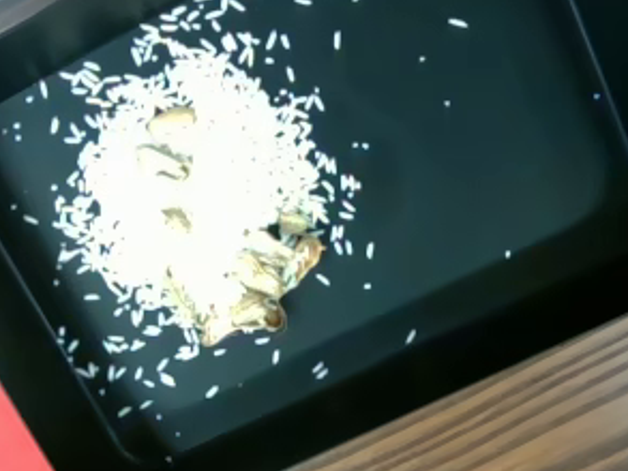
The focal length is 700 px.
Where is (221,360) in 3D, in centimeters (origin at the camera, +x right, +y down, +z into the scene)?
(-3.9, 5.3, 29.2)

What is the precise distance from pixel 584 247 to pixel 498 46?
8.8 cm

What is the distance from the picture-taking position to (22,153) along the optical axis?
27.9cm

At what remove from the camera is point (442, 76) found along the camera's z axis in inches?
10.90

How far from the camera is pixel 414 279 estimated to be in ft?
0.945

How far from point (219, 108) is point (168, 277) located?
71 mm

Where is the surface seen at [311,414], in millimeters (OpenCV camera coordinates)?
(-1, 75, 287)

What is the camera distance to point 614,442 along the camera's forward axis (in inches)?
11.89

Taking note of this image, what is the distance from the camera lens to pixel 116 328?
0.950ft

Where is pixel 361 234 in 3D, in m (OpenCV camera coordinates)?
(0.019, 0.000, 0.285)

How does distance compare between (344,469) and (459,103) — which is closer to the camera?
(459,103)

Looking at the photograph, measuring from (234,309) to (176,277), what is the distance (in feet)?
0.088

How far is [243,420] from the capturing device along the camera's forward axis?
0.296m

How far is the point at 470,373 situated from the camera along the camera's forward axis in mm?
265

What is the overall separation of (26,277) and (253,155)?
109mm

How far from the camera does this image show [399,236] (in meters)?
0.285

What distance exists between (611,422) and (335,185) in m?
0.159

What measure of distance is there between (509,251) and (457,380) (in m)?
0.059

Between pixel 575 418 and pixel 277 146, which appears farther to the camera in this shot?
pixel 575 418

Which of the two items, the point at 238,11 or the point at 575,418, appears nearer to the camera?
the point at 238,11

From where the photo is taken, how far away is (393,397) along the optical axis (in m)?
0.274
